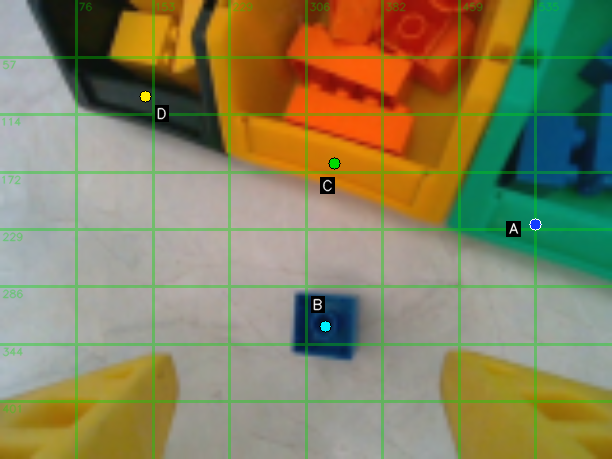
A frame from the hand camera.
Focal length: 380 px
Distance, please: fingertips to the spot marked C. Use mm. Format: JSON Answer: {"estimate_mm": 111}
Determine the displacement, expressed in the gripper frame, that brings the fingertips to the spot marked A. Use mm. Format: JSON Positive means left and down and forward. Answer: {"left_mm": -94, "down_mm": -7, "forward_mm": 70}
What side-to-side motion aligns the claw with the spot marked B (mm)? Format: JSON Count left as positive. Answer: {"left_mm": -11}
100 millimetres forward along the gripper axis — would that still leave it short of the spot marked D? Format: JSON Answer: {"estimate": true}
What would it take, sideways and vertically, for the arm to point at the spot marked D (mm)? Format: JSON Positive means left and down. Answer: {"left_mm": 92, "down_mm": -47}
